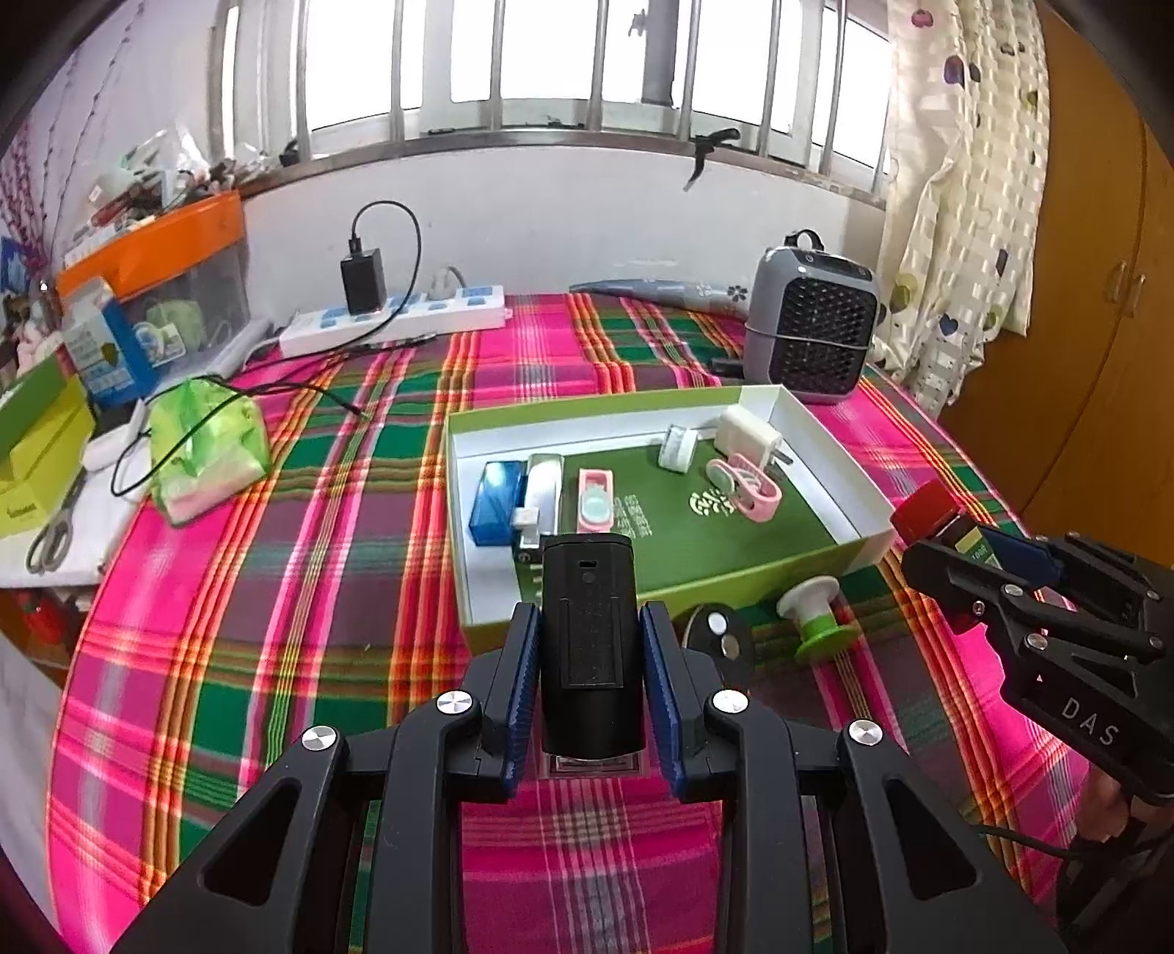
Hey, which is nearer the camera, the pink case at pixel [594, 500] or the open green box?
The open green box.
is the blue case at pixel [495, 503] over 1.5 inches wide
No.
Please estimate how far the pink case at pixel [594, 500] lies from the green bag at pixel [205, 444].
10.4 inches.
